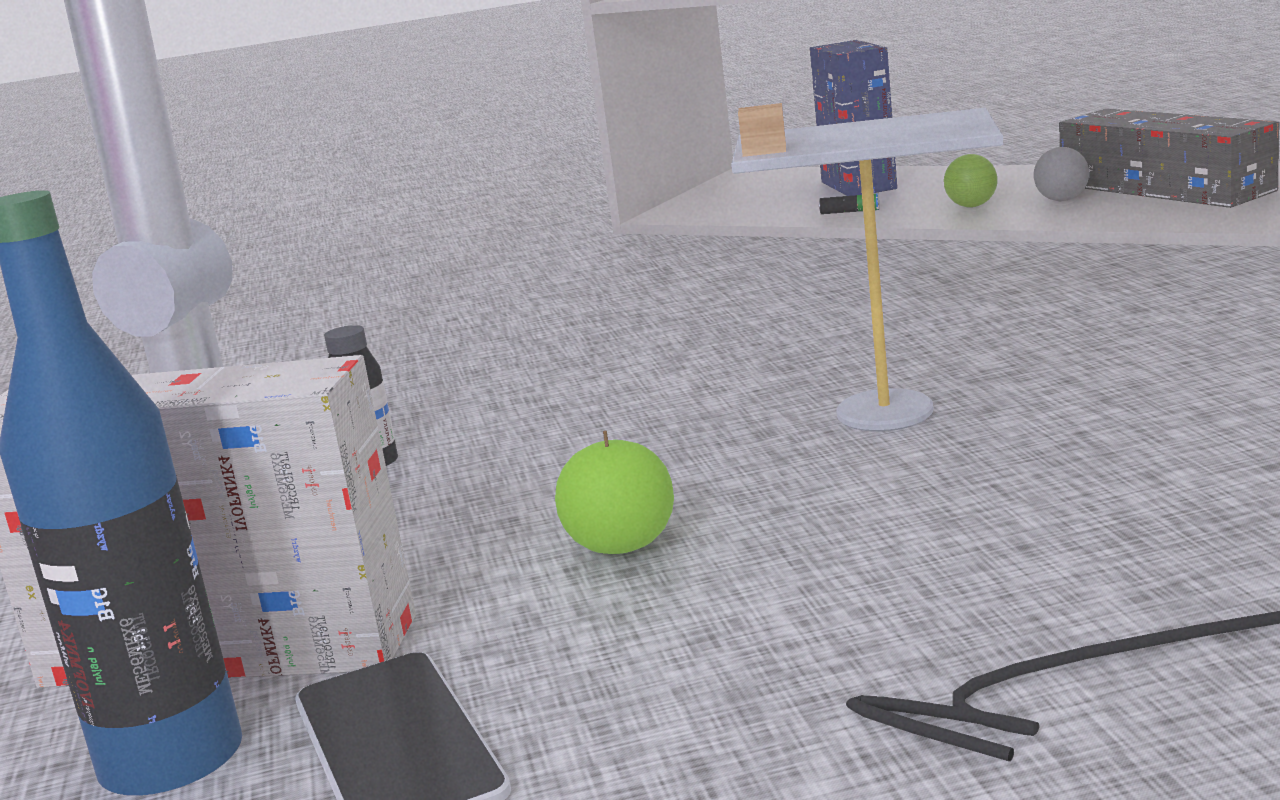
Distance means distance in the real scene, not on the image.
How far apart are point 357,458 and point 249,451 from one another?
0.191ft

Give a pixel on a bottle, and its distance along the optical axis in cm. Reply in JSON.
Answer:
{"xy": [107, 530], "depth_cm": 70.9}

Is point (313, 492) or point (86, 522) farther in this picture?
point (313, 492)

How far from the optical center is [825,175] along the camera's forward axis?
1.80 meters

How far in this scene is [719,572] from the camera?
0.91 meters

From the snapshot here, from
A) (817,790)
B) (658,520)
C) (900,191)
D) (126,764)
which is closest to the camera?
(817,790)

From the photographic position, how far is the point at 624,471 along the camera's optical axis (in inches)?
35.99

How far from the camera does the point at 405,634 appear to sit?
0.88 metres

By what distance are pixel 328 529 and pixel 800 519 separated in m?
0.31

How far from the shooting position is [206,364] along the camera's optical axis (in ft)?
3.61

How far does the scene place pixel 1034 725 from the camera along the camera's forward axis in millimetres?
703

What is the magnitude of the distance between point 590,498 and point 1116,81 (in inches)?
64.46

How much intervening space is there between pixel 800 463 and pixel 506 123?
1723 millimetres

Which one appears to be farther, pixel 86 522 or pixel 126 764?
pixel 126 764

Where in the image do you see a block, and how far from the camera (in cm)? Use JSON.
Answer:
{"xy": [762, 129], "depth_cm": 101.2}

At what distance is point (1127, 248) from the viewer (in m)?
1.43

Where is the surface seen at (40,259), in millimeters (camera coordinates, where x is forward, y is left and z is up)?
(687, 276, 65)

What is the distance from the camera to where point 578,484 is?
36.10 inches

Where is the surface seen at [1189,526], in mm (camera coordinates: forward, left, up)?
(882, -325, -75)
